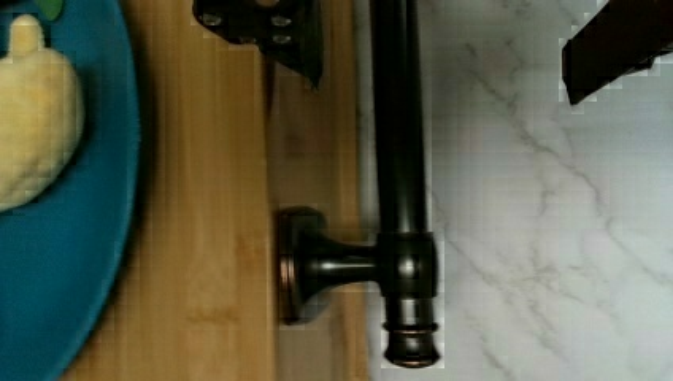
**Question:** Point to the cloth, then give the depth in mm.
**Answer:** I don't see the cloth anywhere in the frame.

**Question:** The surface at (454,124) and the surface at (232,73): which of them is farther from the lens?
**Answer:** The surface at (454,124) sits farther back.

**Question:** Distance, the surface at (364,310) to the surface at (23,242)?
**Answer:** It's about 182 mm.

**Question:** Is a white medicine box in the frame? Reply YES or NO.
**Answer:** NO

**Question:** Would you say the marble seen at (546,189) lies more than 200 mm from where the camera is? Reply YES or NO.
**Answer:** YES

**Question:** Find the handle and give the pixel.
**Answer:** (397,143)

